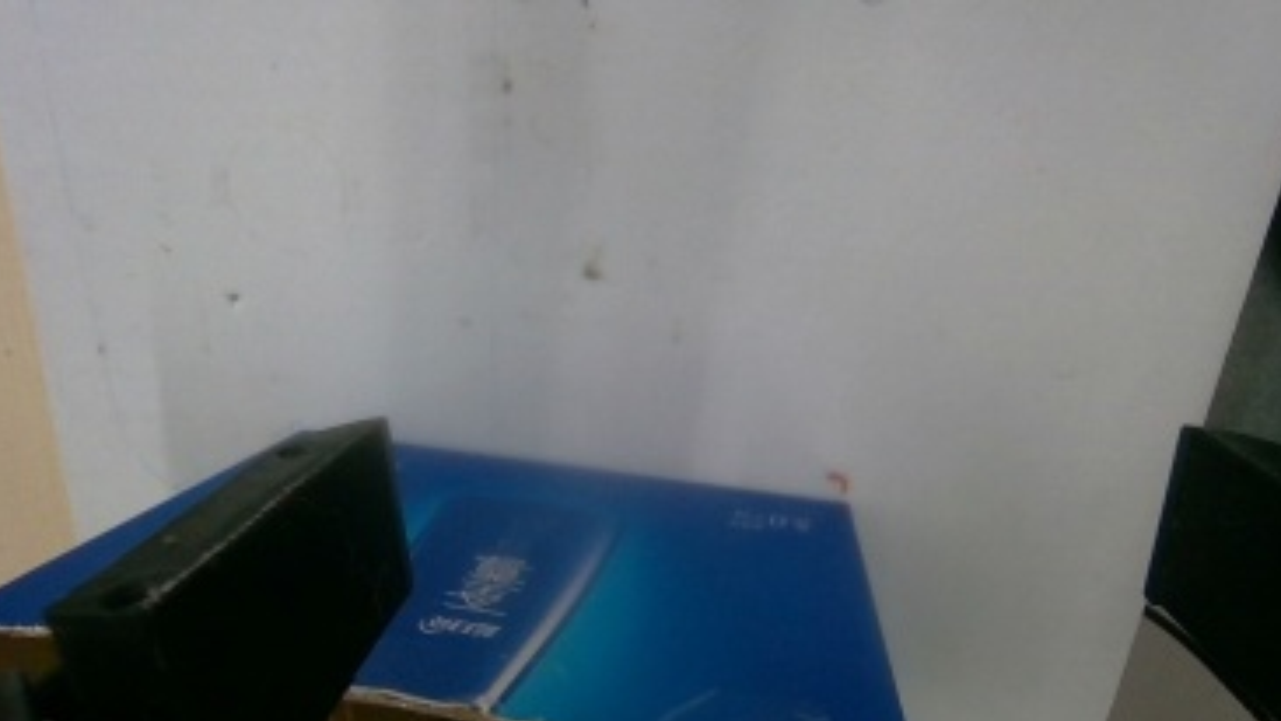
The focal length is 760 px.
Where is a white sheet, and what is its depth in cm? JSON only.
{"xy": [834, 264], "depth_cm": 29.9}
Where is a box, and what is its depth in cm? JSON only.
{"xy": [659, 614], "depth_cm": 23.0}
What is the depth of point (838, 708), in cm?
20.0
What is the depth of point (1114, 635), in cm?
34.4
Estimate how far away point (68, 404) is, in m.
0.341
